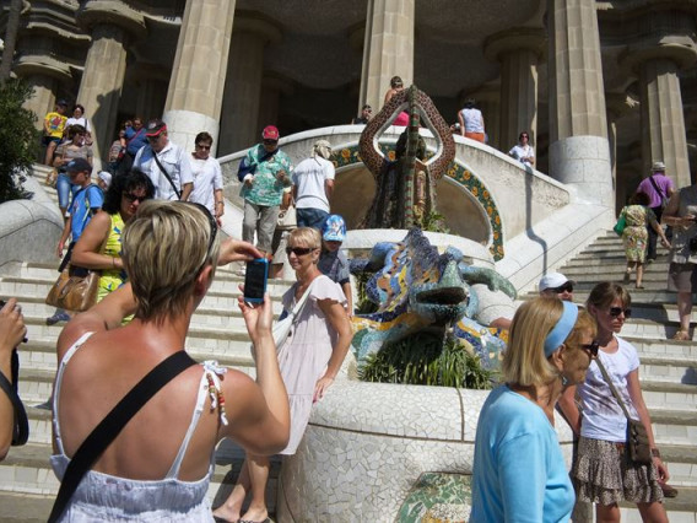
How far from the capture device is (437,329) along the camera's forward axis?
12.3 feet

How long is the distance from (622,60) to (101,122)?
55.2ft

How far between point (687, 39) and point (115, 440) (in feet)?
70.8

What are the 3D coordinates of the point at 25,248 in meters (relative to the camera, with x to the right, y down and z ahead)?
(-3.74, -0.15, 6.98)

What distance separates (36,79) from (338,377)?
23.8 metres

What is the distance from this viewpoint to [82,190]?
631 cm

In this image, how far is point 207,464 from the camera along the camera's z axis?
4.70ft

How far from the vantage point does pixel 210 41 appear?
13.8m

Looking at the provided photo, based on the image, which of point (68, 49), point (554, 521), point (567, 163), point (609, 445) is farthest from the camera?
point (68, 49)

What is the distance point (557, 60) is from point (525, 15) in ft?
17.4

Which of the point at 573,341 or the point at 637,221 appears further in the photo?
the point at 637,221

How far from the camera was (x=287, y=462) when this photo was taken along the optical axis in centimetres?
315

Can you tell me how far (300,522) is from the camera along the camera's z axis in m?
2.91

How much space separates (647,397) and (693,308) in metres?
2.23

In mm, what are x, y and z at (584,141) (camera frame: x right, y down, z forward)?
(5257, -2663, 13570)

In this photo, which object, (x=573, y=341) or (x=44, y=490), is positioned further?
(x=44, y=490)

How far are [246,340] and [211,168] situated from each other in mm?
2615

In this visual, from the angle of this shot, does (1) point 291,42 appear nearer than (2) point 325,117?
Yes

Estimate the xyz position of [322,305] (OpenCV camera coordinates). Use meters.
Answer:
(-0.14, 0.23, 3.17)

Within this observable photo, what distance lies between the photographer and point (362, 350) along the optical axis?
3.86 meters

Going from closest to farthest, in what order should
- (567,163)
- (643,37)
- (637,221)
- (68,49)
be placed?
(637,221) < (567,163) < (643,37) < (68,49)

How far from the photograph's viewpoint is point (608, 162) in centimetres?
1339

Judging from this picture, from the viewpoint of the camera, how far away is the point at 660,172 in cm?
1081
